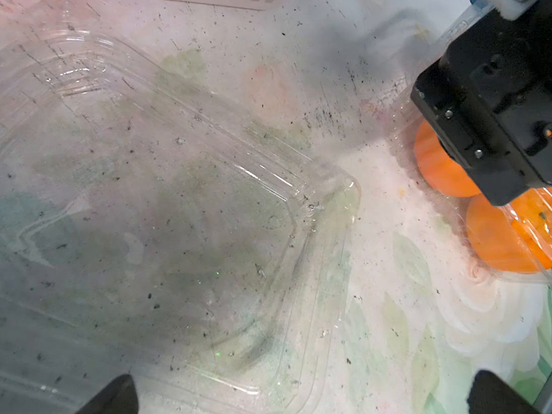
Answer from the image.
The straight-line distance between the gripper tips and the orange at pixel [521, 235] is 22.4 centimeters.
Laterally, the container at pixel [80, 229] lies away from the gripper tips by 11.4 centimeters to the left.
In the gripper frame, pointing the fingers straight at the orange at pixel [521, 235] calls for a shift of 16.1 centimeters to the right and 5.8 centimeters down.
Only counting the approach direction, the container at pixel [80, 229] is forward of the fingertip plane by 8.3 centimeters.
